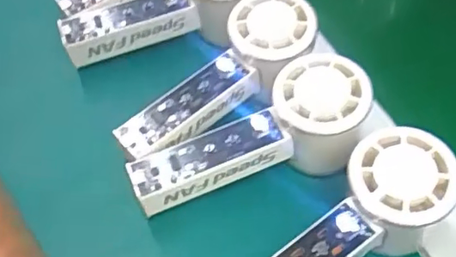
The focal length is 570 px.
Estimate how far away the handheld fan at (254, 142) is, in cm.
35.2
